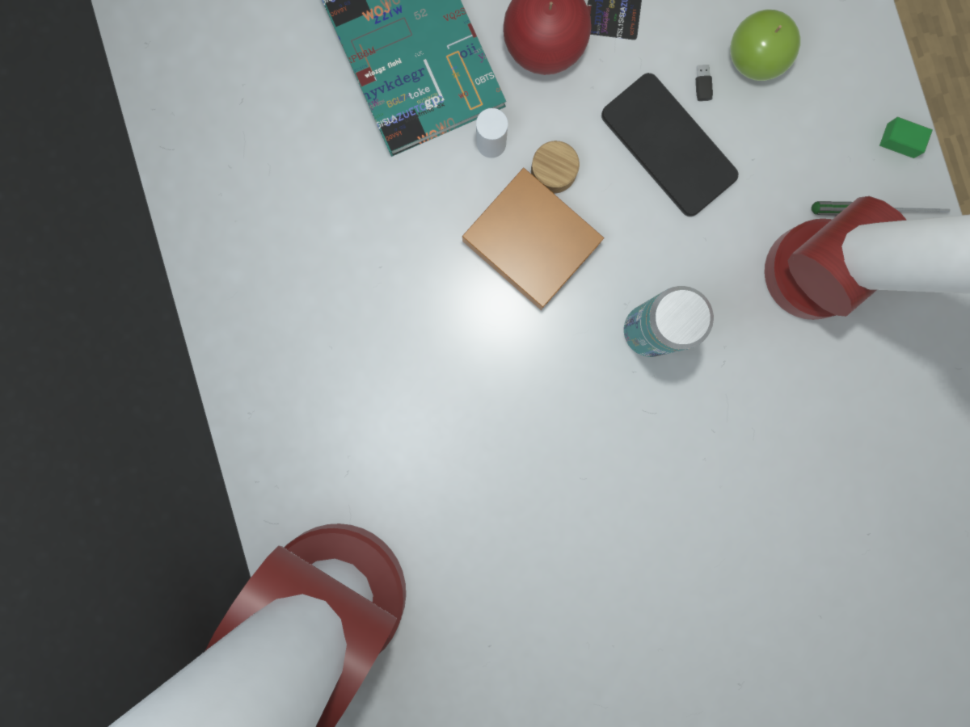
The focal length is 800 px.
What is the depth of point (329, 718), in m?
0.59
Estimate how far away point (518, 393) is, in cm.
79.1
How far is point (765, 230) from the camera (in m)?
0.80
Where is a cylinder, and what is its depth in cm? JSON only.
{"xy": [491, 132], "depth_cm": 74.2}
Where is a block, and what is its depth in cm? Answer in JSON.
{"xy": [905, 137], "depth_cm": 77.9}
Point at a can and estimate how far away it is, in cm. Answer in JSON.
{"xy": [669, 322], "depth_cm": 65.9}
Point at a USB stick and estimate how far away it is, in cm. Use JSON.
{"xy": [703, 83], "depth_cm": 79.4}
